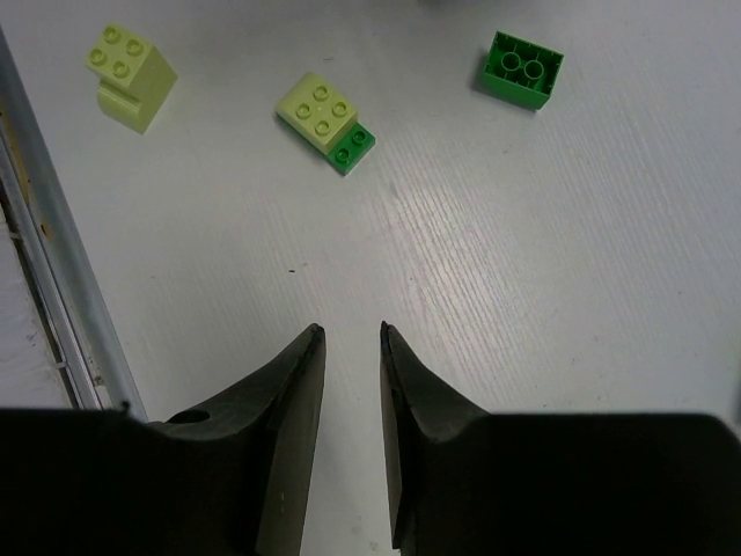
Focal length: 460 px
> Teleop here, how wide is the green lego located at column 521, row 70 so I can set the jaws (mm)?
48 millimetres
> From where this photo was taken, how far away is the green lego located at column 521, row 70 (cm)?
29.9 centimetres
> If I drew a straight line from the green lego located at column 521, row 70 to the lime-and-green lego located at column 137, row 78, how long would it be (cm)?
24.6 centimetres
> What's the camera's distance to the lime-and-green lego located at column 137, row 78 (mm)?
277 millimetres
